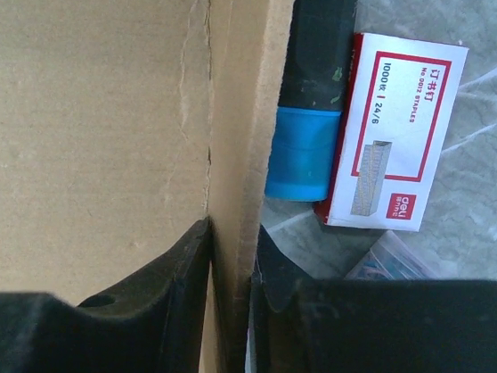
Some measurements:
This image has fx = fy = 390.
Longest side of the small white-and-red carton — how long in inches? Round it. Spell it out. three inches
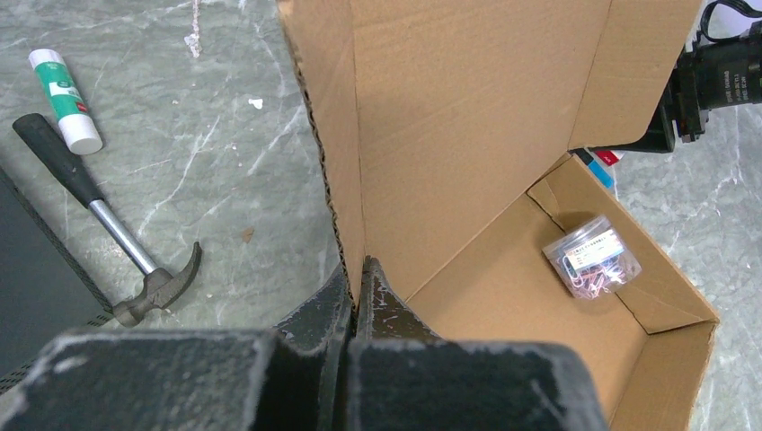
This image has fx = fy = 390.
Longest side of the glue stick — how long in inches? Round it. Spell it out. three inches
